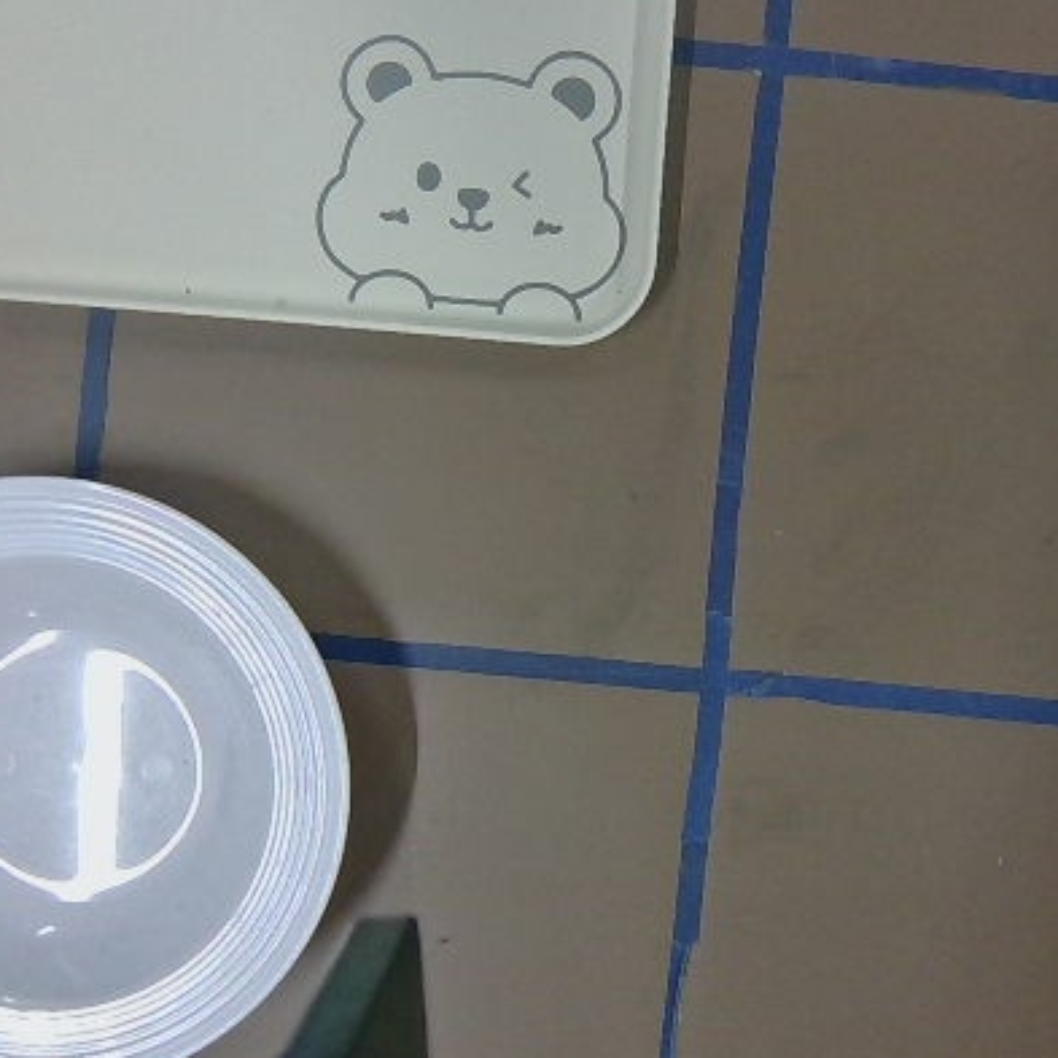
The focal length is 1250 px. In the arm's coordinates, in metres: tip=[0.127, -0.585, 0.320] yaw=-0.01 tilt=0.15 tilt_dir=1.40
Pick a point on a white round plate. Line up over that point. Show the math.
White round plate: at (95, 776)
Going straight down, the gripper lands at: (719, 668)
Offset right in the image ≈ -0.240 m
Offset up in the image ≈ -0.034 m
Image right, in the arm's axes = (cos(yaw), sin(yaw)) = (cos(-0.01), sin(-0.01)) = (1.000, -0.010)
Image up, in the arm's axes = (-sin(yaw), cos(yaw)) = (0.010, 1.000)
Move = offset right × image right + offset up × image up = -0.240 × (1.000, -0.010) + (-0.034) × (0.010, 1.000) = (-0.240, -0.032) m
Goal = tip + move = (0.127, -0.585) + (-0.240, -0.032) = (-0.113, -0.617) m
Length of the move = √((-0.240)² + (-0.032)²) = 0.242 m
Lined up before the move (within 0.02 m)? 0.242 ≥ 0.02, so no
